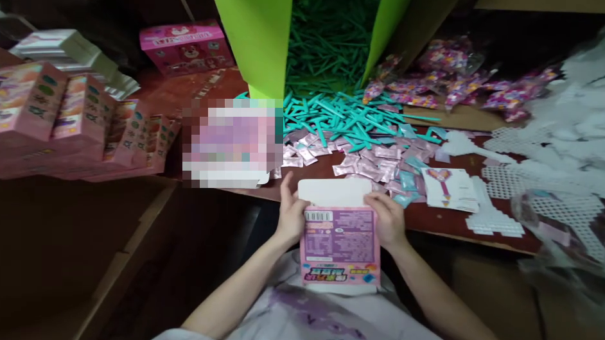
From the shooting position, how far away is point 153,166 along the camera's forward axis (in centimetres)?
46.6

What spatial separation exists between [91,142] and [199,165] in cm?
30.2

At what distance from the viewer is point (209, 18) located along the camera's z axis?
0.715 m

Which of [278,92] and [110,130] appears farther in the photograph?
[278,92]

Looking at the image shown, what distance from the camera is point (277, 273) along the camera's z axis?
0.452 meters

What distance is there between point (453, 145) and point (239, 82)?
779 millimetres

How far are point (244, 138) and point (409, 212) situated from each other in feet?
1.763

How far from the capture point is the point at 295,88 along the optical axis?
0.644 meters

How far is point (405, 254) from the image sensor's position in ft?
1.280

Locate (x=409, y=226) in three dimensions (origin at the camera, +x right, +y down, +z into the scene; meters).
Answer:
(0.233, 0.159, 0.485)

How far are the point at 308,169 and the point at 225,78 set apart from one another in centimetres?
61.5

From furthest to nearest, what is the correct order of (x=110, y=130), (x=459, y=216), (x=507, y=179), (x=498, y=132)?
(x=498, y=132)
(x=507, y=179)
(x=459, y=216)
(x=110, y=130)

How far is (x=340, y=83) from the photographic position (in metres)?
0.703

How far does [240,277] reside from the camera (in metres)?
0.339

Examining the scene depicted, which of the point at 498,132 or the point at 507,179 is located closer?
the point at 507,179

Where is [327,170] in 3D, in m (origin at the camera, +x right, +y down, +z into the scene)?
(0.061, 0.002, 0.522)

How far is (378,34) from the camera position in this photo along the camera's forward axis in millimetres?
467

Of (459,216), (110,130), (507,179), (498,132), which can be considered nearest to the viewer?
(110,130)

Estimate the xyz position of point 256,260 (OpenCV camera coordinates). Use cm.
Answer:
(-7.1, 17.9, 33.9)

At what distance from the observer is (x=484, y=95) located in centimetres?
70.4

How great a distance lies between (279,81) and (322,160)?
32.2 centimetres

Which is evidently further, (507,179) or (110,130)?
(507,179)

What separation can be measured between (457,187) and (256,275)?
492 millimetres
